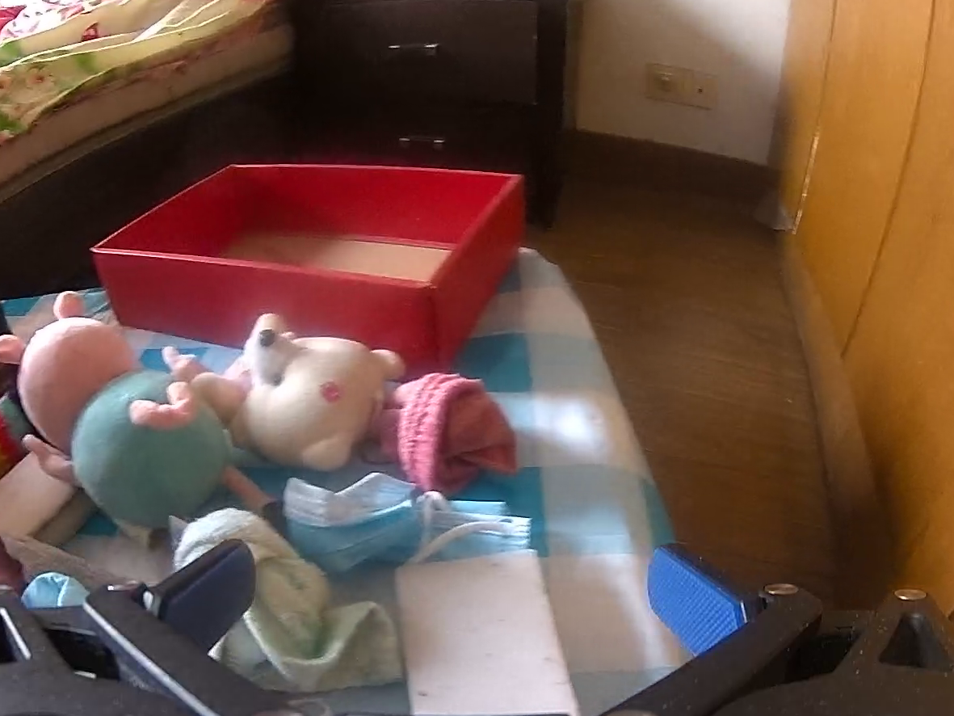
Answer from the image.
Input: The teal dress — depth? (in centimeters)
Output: Roughly 22.8 cm
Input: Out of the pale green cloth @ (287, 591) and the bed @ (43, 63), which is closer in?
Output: The pale green cloth
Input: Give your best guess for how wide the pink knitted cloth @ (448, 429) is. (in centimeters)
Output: Roughly 6.1 cm
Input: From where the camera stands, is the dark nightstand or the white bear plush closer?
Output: The white bear plush
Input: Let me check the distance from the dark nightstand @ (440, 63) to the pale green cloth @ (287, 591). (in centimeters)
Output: Roughly 99.3 cm
